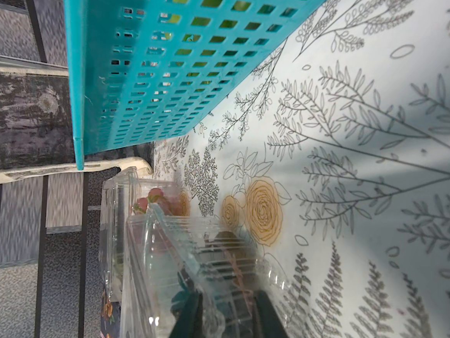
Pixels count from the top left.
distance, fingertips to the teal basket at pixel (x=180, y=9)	10.5 cm
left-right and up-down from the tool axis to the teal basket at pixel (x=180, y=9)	1.7 cm left, then 9.1 cm up
